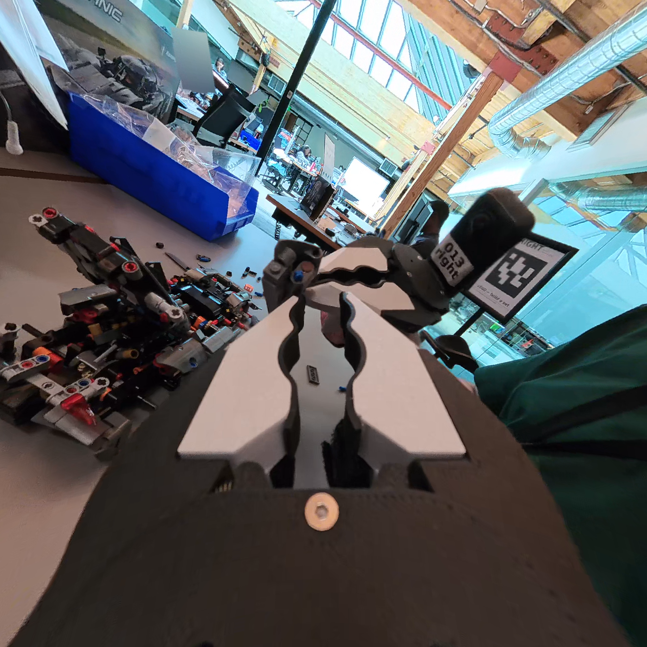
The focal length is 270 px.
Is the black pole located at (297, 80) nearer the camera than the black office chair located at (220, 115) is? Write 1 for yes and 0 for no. 1
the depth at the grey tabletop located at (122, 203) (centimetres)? 46.4
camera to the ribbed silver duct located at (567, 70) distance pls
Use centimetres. 222.3
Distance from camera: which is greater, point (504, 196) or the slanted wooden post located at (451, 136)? slanted wooden post located at (451, 136)
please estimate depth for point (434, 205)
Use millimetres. 1819
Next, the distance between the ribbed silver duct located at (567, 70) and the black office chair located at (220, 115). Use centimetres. 282.1
